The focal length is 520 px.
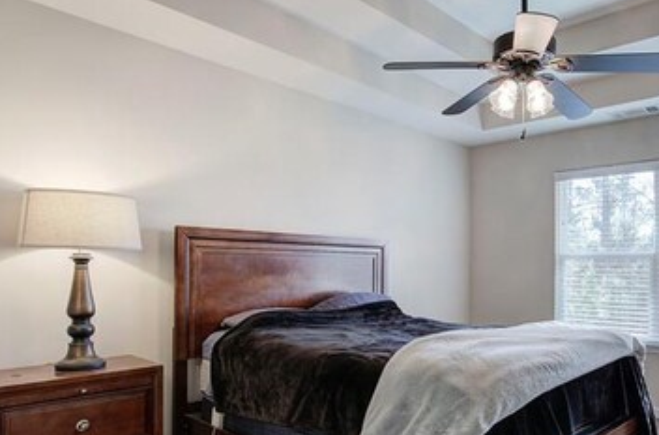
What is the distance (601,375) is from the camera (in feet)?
7.30

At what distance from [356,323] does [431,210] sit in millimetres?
1958

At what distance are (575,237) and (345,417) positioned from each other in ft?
10.7

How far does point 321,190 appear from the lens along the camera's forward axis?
164 inches

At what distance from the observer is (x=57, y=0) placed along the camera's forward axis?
3.05 metres

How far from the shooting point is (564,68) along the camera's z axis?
7.34 feet

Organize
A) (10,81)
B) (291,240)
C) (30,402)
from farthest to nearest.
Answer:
(291,240) → (10,81) → (30,402)

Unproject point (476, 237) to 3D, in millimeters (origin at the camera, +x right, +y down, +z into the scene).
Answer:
(1541, 206, 5279)

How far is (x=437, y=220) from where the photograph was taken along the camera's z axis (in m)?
5.01

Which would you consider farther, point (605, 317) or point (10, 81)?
point (605, 317)

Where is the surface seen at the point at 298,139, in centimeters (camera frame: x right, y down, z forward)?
(-19, -55, 405)

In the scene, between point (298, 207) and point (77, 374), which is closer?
point (77, 374)

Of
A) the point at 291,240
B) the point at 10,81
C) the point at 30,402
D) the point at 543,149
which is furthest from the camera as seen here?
the point at 543,149

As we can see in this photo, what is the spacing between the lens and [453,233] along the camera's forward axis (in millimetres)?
5182

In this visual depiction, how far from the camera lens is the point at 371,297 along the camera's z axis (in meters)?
3.88

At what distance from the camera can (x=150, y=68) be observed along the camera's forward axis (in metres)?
3.44

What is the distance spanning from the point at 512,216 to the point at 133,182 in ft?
10.9

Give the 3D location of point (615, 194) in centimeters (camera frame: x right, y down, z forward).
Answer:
(244, -21, 415)

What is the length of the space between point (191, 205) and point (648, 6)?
10.2ft

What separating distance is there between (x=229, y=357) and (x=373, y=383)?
1.15 meters

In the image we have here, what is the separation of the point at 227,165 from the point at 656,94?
3.06 m

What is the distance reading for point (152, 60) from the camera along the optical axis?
3.45m
